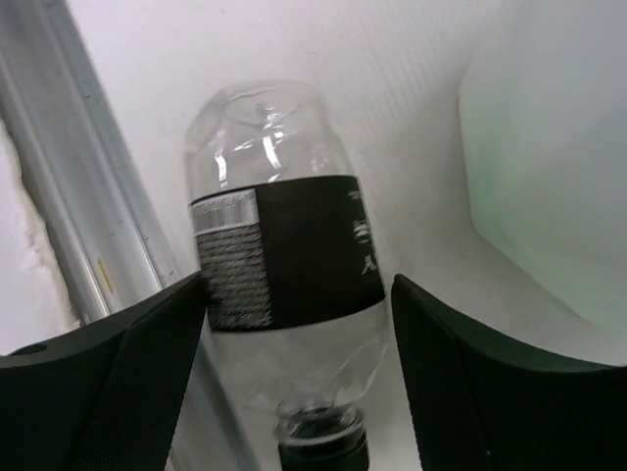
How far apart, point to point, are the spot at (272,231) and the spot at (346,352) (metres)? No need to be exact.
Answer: about 0.04 m
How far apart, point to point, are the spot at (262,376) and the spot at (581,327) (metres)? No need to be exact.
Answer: about 0.13 m
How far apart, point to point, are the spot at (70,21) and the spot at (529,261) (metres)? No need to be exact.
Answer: about 0.23 m
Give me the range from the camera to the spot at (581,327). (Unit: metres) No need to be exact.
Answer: about 0.16 m
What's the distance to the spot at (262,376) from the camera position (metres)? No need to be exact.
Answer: about 0.11 m
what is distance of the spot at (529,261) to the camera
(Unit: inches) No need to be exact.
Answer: about 6 in
